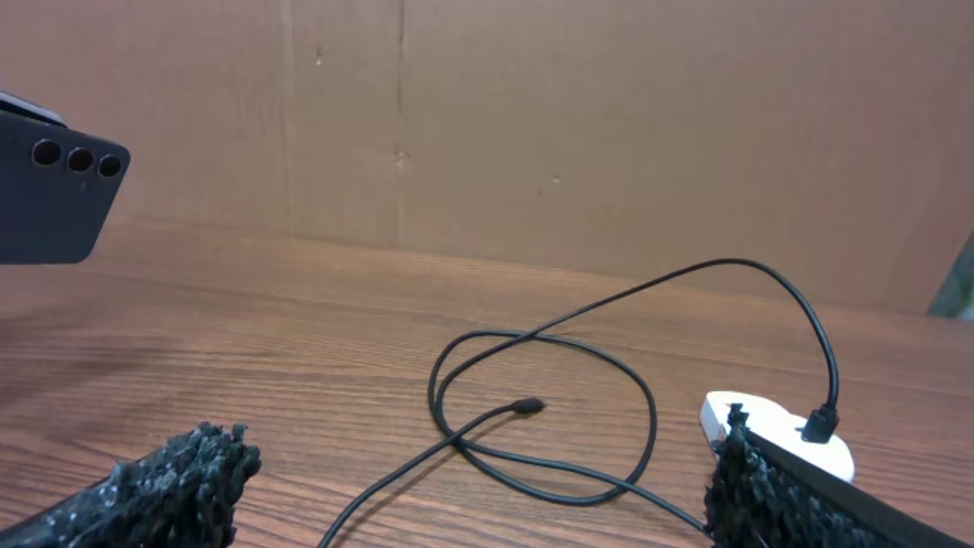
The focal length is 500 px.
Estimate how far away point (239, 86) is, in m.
0.598
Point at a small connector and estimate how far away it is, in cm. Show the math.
Location: (824, 419)
Opposite edges: (812, 441), (829, 408)
Size in the image = sqrt((829 - 812)^2 + (441 - 408)^2) = 37 px
Real size ≈ 2.2 cm
Distance = focal length * real size / size in the image = 500 * 2.2 / 37 = 29.7 cm
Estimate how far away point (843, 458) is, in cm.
28.5
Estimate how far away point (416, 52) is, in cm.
55.8
